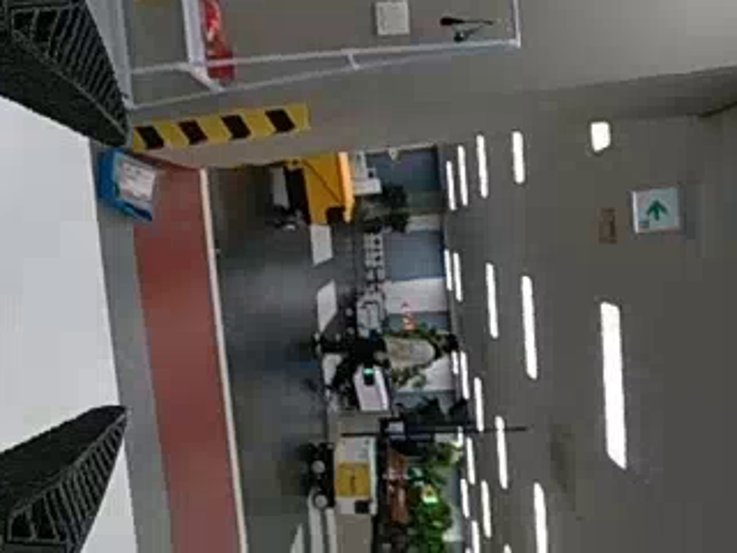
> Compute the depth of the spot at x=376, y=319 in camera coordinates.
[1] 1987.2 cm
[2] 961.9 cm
[2] 961.9 cm
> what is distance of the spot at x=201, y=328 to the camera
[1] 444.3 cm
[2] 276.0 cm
[2] 276.0 cm
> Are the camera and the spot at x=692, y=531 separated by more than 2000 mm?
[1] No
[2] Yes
[2] Yes
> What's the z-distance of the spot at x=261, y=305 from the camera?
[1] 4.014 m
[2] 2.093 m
[1] 4.014 m
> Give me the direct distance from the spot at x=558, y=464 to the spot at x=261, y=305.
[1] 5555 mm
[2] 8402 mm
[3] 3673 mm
[3] 3673 mm
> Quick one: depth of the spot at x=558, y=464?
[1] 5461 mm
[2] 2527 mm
[1] 5461 mm
